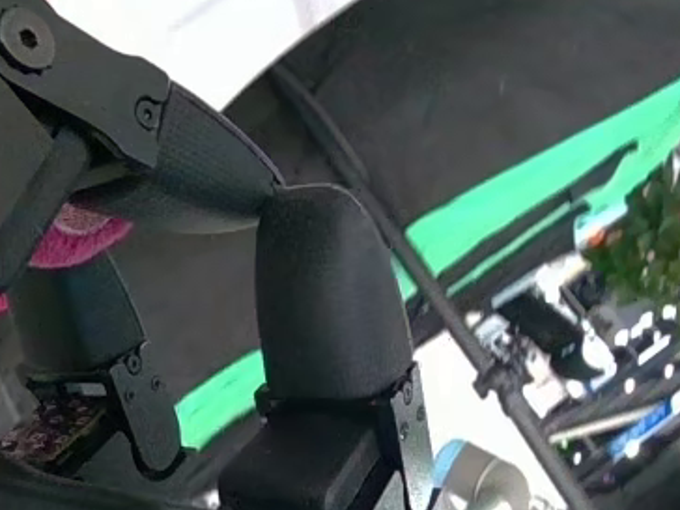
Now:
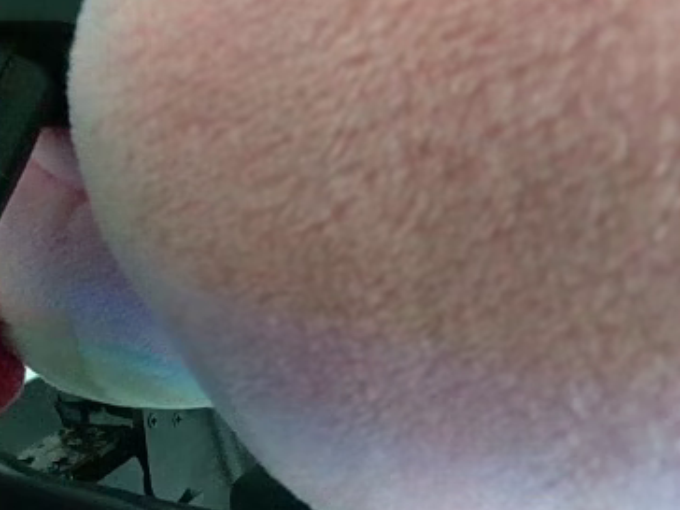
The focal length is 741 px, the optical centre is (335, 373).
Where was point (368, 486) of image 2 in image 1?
out of view
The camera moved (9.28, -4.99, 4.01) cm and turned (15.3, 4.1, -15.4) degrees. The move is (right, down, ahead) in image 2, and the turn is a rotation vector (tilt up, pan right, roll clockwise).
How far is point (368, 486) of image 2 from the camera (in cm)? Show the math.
In image 1: out of view, so can't triangulate
Depth by eye ≈ 6.8 cm
